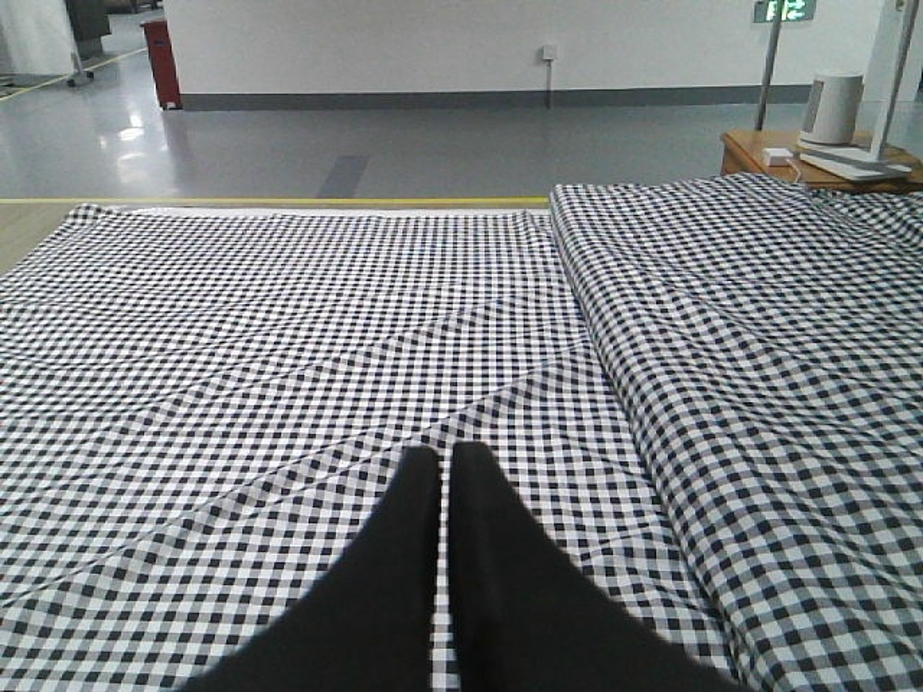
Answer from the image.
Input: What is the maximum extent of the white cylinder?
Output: The actual length of the white cylinder is close to 0.18 metres.
